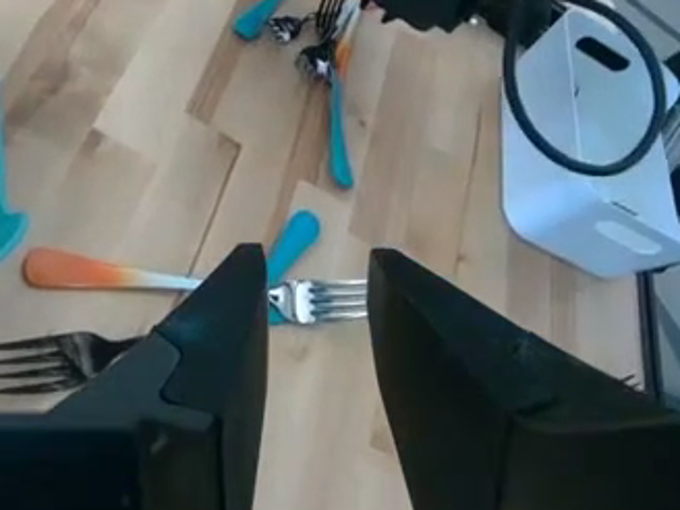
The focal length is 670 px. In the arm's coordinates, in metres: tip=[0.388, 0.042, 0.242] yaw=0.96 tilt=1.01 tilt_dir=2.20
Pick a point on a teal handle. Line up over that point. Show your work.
Teal handle: at (249, 19)
Where the gripper would land: (28, 477)
Offset right in the picture ≈ 0.097 m
Offset up in the picture ≈ 0.306 m
Picture right, in the arm's axes = (cos(yaw), sin(yaw)) = (cos(0.96), sin(0.96)) = (0.574, 0.819)
Picture up, in the arm's axes = (-sin(yaw), cos(yaw)) = (-0.819, 0.574)
Move = offset right × picture right + offset up × picture up = 0.097 × (0.574, 0.819) + 0.306 × (-0.819, 0.574) = (-0.195, 0.255) m
Goal = tip + move = (0.388, 0.042) + (-0.195, 0.255) = (0.193, 0.297) m
Distance to move = √((-0.195)² + 0.255²) = 0.321 m
Lined up before the move (within 0.02 m)? 0.321 ≥ 0.02, so no
